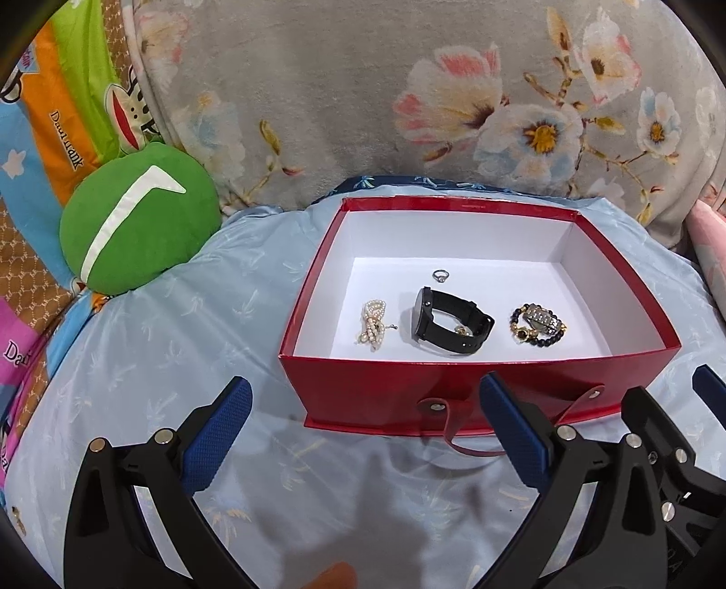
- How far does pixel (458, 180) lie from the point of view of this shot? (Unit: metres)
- ~0.461 m.
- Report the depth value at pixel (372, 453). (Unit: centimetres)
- ~18.7 cm.
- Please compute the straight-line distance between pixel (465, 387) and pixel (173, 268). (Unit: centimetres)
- ~51.2 cm.
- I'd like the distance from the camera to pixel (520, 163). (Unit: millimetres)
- ~405 mm.
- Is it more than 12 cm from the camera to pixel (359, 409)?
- Yes.
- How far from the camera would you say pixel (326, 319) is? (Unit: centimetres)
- ~25.2 cm.
